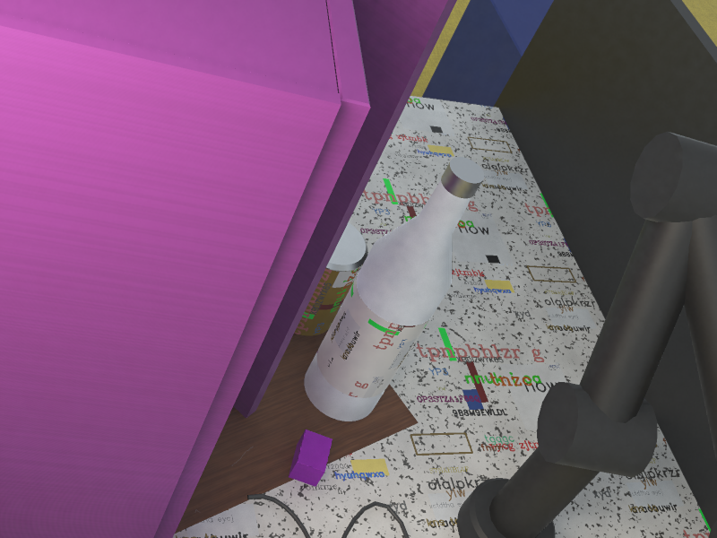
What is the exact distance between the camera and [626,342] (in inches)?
30.20

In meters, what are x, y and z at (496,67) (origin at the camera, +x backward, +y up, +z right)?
(-2.490, 0.504, 0.347)

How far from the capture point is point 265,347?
0.859 metres

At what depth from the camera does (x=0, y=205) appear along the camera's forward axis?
445 millimetres

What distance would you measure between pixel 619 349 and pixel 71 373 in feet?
1.399

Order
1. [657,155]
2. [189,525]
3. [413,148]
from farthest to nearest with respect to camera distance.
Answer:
[413,148]
[189,525]
[657,155]

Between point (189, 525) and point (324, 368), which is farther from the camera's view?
point (324, 368)

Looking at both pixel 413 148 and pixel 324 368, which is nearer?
pixel 324 368

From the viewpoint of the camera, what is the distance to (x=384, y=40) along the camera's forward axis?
65.1 centimetres

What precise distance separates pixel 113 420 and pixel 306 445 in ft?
1.119

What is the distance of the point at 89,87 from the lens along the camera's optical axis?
40.3cm

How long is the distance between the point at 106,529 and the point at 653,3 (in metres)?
0.855

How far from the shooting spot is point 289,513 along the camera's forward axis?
0.870 metres

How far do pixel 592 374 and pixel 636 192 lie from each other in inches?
5.79

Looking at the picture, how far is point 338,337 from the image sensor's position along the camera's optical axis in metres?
0.906

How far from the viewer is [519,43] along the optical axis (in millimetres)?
2425

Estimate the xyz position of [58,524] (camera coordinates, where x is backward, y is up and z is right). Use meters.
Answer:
(-0.657, -0.169, -0.198)
